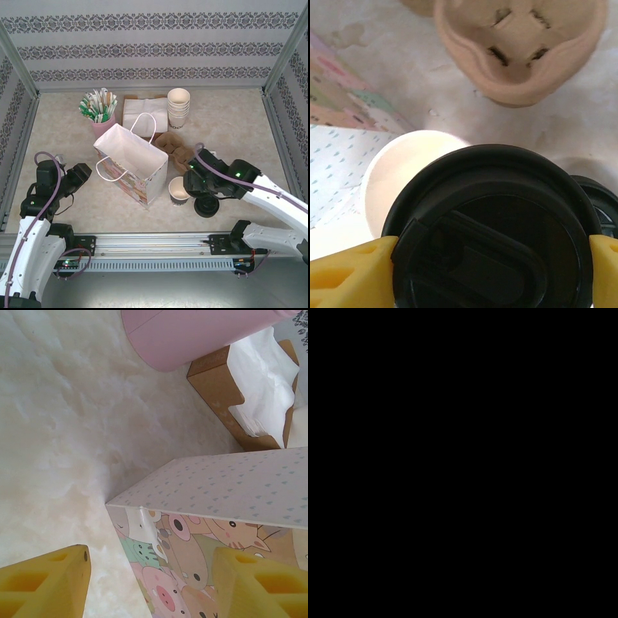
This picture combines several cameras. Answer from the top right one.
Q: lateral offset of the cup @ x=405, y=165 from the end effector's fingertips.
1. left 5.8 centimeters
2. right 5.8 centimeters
1
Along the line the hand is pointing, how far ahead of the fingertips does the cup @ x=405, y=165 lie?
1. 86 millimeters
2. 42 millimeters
1
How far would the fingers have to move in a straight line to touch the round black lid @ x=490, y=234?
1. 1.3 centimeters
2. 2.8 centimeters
1
